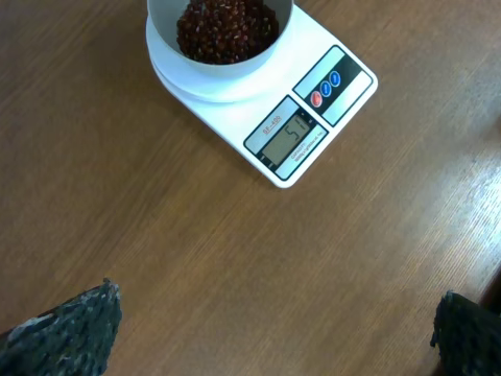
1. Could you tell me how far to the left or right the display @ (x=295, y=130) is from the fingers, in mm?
Approximately 13 mm to the right.
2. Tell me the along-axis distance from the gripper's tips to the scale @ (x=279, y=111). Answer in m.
Approximately 0.260 m.
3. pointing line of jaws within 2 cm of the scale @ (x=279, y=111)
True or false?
True
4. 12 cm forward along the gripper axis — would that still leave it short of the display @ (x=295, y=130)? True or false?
True
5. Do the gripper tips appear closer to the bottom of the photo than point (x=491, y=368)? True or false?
False.
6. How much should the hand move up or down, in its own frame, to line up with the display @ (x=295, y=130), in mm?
It's 22 mm down in the gripper's frame.
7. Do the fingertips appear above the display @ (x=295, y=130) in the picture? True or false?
False.
